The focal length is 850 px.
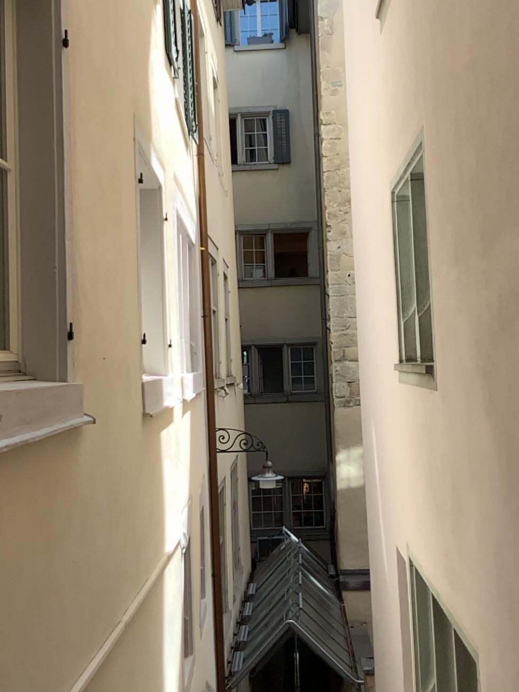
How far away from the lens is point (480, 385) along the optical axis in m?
3.59

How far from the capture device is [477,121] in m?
3.34

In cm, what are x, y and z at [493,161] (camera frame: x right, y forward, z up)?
(87, 314, 69)

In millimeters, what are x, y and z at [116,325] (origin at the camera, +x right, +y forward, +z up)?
(-628, 3744, 91)

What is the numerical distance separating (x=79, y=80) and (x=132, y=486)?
183 centimetres

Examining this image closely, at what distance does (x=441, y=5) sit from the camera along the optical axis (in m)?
3.87

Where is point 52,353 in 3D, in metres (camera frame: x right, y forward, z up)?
(-0.77, 3.17, -0.03)

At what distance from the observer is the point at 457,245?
3.91 metres

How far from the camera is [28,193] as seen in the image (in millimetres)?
3112

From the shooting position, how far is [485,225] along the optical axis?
334 cm

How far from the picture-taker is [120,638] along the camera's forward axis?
3.77 metres

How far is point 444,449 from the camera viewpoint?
4503 mm

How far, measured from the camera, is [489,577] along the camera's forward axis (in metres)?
3.55
